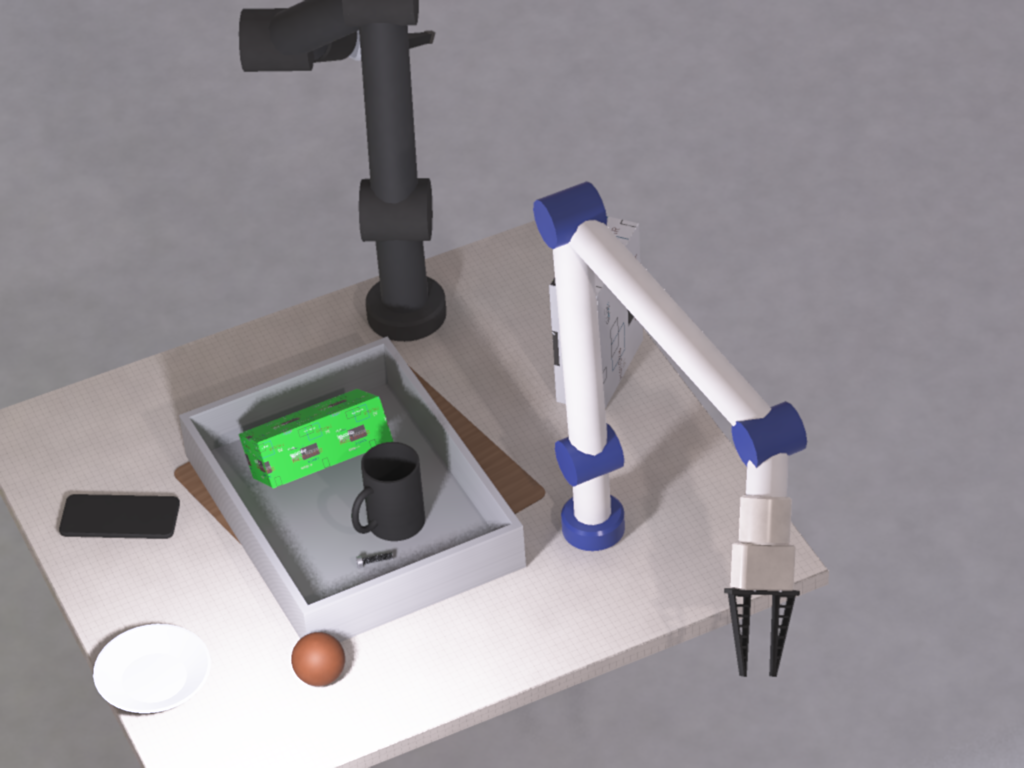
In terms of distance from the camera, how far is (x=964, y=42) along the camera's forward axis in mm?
5972

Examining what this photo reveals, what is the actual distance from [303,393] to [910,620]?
1.113m

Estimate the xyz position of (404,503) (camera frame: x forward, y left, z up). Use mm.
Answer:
(4179, 136, -151)

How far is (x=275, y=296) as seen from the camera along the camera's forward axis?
5.577 metres

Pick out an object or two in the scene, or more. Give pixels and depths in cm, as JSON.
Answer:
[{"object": "mug", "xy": [390, 492], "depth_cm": 416.0}, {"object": "bolt", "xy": [372, 559], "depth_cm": 418.6}]

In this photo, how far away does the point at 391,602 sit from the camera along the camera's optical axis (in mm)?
4104

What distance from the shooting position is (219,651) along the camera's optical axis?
410.8 cm

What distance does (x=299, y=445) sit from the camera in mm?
4237

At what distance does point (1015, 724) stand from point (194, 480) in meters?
1.301

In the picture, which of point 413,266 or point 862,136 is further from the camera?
point 862,136

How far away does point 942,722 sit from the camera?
4825 mm

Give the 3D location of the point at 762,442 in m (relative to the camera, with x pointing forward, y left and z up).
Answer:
(3.813, -0.288, -0.067)

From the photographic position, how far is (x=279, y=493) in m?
4.295

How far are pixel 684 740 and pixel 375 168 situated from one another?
103.1cm

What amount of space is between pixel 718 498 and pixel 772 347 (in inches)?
47.15

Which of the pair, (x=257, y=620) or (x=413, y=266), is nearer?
(x=257, y=620)

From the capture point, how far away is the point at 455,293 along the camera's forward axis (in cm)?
456.3

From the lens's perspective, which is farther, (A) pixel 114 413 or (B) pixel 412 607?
(A) pixel 114 413
